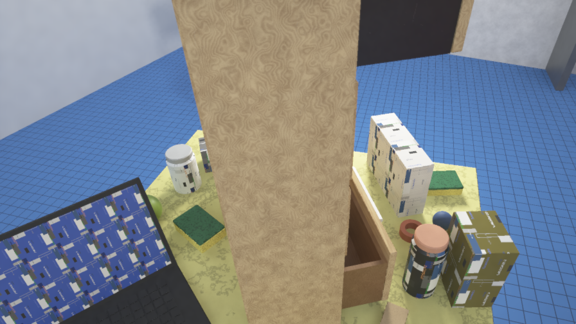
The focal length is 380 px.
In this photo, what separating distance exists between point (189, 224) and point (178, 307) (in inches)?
7.52

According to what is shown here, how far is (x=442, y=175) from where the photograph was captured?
3.075 feet

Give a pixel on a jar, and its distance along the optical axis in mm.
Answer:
(425,260), 639 mm

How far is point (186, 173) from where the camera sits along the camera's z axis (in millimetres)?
930

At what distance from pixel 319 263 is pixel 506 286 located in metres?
1.414

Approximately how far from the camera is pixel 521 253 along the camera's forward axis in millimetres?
1717

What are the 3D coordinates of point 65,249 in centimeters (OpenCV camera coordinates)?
(-39.7, 15.7, 67.3)

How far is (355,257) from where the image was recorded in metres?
0.773

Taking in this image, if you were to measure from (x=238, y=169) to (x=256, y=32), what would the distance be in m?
0.151

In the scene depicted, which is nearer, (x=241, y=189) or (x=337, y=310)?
(x=241, y=189)

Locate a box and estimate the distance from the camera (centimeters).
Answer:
(477,259), 60.4 centimeters

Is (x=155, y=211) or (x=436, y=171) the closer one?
(x=155, y=211)

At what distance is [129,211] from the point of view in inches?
28.28

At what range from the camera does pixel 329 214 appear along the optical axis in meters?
0.489

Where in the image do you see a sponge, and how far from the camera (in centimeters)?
(199, 228), 83.8 centimeters

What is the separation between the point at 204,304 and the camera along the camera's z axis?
729 millimetres

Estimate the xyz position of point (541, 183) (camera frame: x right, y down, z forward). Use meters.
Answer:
(1.385, 0.118, 2.061)

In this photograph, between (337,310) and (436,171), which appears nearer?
(337,310)

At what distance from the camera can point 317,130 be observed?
0.404 meters

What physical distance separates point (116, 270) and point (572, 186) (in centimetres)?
227.2
